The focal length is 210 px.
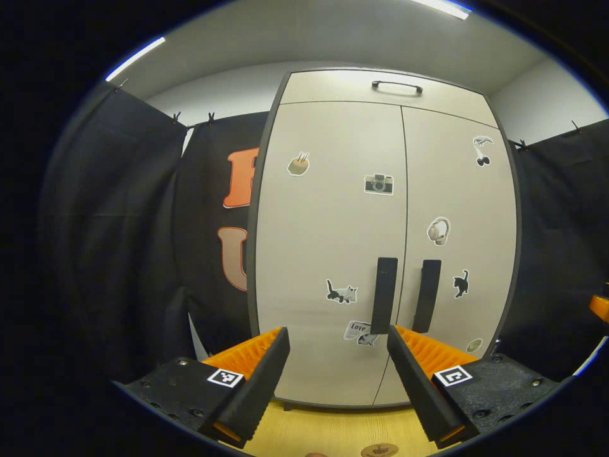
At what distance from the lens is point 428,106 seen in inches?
13.62

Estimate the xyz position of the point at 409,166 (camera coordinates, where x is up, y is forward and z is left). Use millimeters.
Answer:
(139, 338, -199)

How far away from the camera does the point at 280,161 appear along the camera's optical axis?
37.8 cm

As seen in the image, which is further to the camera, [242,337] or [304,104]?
[242,337]

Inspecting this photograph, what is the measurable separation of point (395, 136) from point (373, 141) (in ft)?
0.172

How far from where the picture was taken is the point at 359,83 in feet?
1.262

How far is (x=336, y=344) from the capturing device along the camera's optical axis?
0.337 m

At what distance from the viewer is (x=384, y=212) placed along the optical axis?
0.339 meters

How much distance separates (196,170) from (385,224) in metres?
1.039

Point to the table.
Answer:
(339,425)

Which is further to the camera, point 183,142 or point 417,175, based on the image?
point 183,142

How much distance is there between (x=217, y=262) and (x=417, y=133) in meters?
0.968

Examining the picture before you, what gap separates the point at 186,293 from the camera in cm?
87.1

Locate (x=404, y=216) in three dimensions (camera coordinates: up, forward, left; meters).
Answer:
(0.026, 0.331, -0.178)

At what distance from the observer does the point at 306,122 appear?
0.382 m

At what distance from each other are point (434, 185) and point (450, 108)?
28.9 cm

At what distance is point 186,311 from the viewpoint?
2.782 feet
